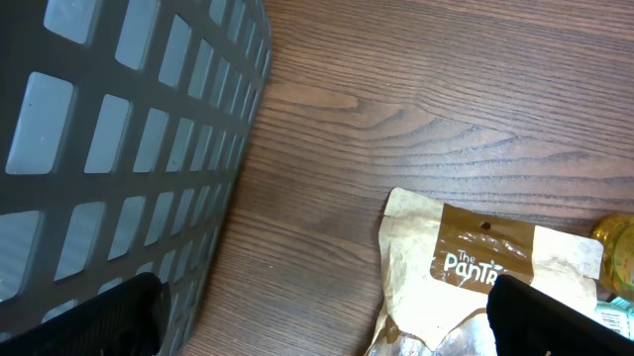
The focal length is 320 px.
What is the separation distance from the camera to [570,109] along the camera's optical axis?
0.253 metres

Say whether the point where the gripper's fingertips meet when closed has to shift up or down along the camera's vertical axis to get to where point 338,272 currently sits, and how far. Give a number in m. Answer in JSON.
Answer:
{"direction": "down", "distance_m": 0.048}

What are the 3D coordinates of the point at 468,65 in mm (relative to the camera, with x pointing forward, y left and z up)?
(264, -124, 94)

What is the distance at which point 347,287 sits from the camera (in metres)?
0.280

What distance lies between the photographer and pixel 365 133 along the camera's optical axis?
0.277 m

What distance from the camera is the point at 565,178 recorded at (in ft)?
0.833

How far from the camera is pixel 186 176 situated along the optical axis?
0.592ft

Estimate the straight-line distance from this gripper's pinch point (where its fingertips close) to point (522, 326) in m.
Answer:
0.054

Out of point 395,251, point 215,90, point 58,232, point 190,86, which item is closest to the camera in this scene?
point 58,232

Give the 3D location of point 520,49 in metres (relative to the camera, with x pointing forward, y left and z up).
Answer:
(0.258, -0.164, 0.105)

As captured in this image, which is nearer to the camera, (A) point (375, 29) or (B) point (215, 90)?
(B) point (215, 90)

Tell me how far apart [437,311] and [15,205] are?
0.241 m

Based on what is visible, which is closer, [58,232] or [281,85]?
[58,232]

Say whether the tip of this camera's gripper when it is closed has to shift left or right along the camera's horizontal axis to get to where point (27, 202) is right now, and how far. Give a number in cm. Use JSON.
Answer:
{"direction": "left", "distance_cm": 7.8}

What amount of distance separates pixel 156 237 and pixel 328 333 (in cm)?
18.4

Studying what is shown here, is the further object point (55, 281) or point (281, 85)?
point (281, 85)

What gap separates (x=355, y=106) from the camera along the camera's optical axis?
0.278m

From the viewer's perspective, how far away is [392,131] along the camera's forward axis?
27.3 cm

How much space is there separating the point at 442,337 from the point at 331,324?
9.4 cm

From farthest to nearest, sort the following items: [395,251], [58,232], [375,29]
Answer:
[375,29]
[395,251]
[58,232]

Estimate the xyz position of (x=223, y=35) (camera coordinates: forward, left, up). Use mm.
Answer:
(169, 50, 76)

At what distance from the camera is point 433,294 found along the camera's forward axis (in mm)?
235

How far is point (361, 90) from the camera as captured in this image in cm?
27.7

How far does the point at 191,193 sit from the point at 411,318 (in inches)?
7.03

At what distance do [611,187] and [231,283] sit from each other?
32.6 cm

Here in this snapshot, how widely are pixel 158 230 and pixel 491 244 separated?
0.742 ft

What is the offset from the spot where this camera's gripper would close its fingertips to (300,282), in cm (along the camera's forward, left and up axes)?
(19.1, 1.5, -5.8)
